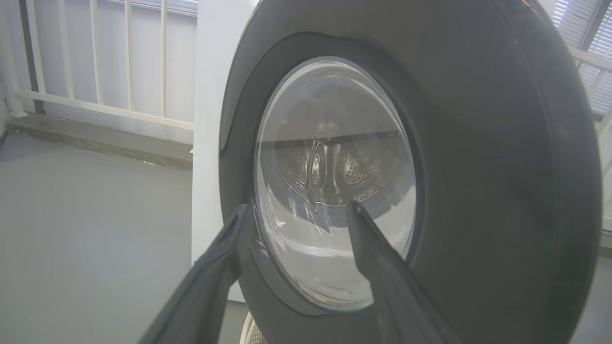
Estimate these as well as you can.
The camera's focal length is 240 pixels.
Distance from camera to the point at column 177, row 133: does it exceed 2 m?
no
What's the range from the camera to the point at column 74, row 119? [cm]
Depth: 130.3 cm.
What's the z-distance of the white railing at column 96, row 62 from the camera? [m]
The camera is 1.132 m from the white railing at column 96, row 62.
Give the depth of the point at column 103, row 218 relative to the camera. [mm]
Depth: 815 mm.
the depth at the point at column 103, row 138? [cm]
The point at column 103, row 138 sits about 124.2 cm away.
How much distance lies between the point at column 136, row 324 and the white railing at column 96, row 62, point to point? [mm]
Estimated: 1260 mm.
